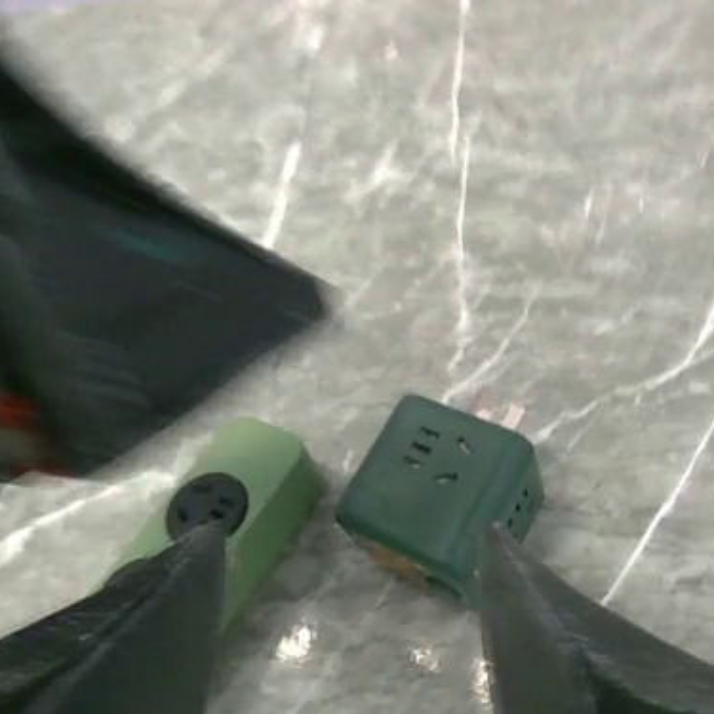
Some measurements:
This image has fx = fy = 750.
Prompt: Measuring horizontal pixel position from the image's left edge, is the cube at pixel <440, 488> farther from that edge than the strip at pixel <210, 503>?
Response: yes

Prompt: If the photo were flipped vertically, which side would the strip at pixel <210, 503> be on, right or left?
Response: left

